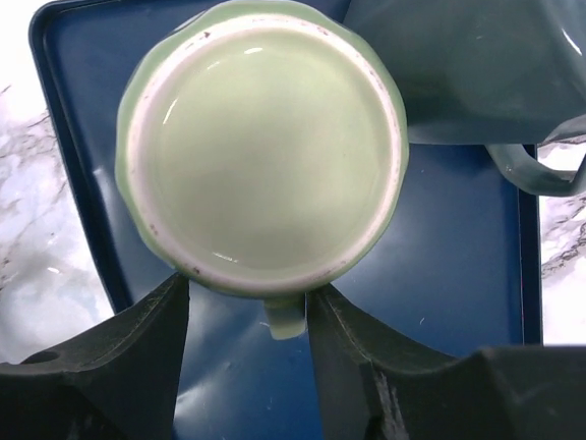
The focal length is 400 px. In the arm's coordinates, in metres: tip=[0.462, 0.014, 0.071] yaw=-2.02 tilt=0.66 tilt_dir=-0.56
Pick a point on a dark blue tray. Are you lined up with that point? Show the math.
Dark blue tray: pixel (447, 273)
Where the gripper would land if lowered vertically: (242, 246)
Gap right in the image ≈ 0.111 m
Gap up in the image ≈ -0.020 m
Image right, in the arm's axes = (cos(yaw), sin(yaw)) = (cos(-2.02), sin(-2.02)) = (-0.434, -0.901)
Image up, in the arm's axes = (-sin(yaw), cos(yaw)) = (0.901, -0.434)
Move = gap right · image right + gap up · image up = 0.111 · (-0.434, -0.901) + (-0.020) · (0.901, -0.434) = (-0.066, -0.091) m
Target = tip + move = (0.462, 0.014) + (-0.066, -0.091) = (0.396, -0.077) m
Length of the move = √((-0.066)² + (-0.091)²) = 0.112 m
Lined up (within 0.02 m)? 0.112 ≥ 0.02, so no
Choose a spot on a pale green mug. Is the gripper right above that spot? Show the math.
Pale green mug: pixel (261, 155)
Where the gripper would land if lowered vertically: (242, 246)
Gap right in the image ≈ 0.003 m
Gap up in the image ≈ 0.047 m
Image right, in the arm's axes = (cos(yaw), sin(yaw)) = (cos(-2.02), sin(-2.02)) = (-0.434, -0.901)
Image up, in the arm's axes = (-sin(yaw), cos(yaw)) = (0.901, -0.434)
Move = gap right · image right + gap up · image up = 0.003 · (-0.434, -0.901) + 0.047 · (0.901, -0.434) = (0.041, -0.023) m
Target = tip + move = (0.462, 0.014) + (0.041, -0.023) = (0.503, -0.009) m
Length of the move = √(0.041² + (-0.023)²) = 0.047 m
Lined up (within 0.02 m)? 0.047 ≥ 0.02, so no
